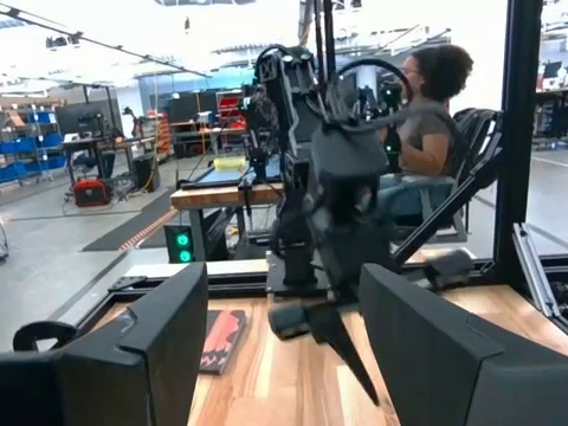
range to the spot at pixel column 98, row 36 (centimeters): 487.1
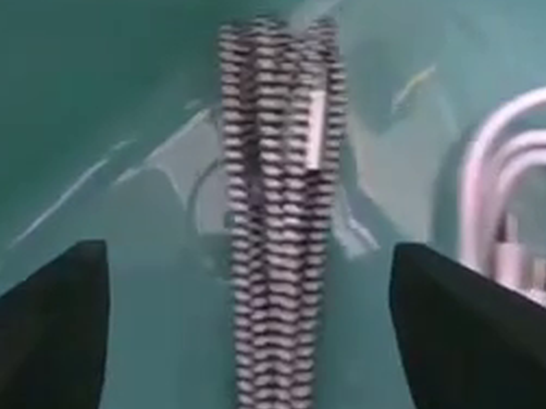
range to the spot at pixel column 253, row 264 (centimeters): 14.5
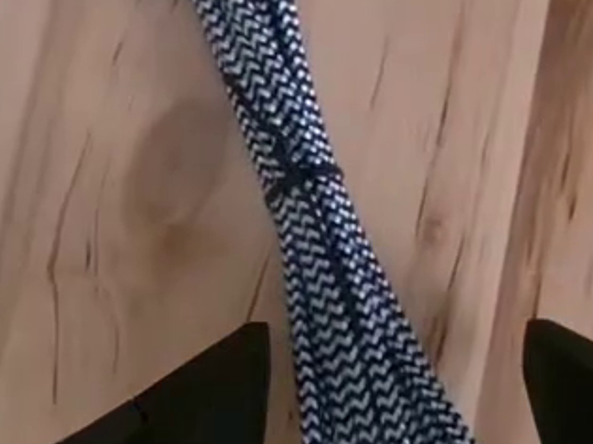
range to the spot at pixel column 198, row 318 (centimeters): 11.7
